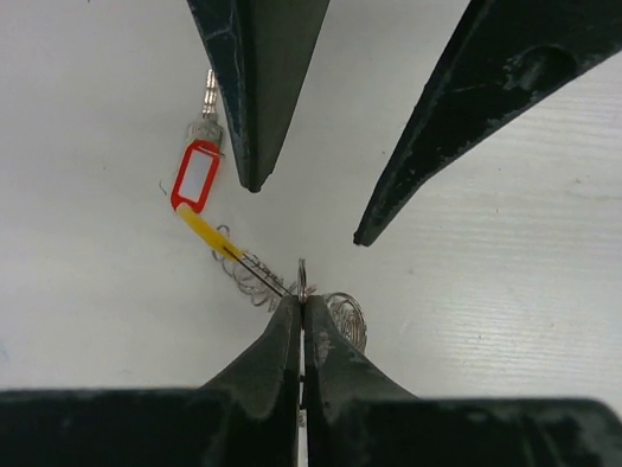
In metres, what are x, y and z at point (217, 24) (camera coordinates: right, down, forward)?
(-0.018, -0.039, 0.087)

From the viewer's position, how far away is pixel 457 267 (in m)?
0.265

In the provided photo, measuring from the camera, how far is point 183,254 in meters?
0.288

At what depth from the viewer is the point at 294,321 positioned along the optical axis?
0.383ft

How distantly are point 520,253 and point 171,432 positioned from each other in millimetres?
262

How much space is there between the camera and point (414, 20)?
26.0 centimetres

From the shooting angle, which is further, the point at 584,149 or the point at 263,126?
the point at 584,149

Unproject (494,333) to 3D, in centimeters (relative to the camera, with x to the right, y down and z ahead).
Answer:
(10.6, 5.8, 26.5)

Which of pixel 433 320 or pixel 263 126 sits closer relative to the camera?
pixel 263 126

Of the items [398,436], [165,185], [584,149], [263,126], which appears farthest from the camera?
[165,185]

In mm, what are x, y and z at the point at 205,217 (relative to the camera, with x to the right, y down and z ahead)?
(-65, -10, 284)

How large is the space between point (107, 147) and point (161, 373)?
148mm

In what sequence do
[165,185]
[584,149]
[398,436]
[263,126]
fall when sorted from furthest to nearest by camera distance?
[165,185], [584,149], [263,126], [398,436]

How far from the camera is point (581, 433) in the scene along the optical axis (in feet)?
0.103

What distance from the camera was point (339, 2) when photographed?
0.869ft

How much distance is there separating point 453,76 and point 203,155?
0.745 feet

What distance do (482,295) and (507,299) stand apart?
0.046 feet

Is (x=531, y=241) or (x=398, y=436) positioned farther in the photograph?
(x=531, y=241)

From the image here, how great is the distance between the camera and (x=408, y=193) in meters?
0.104

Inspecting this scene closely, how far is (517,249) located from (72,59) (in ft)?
0.960

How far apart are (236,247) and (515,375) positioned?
0.593 ft

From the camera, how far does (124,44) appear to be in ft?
0.934

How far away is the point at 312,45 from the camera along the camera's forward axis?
123mm
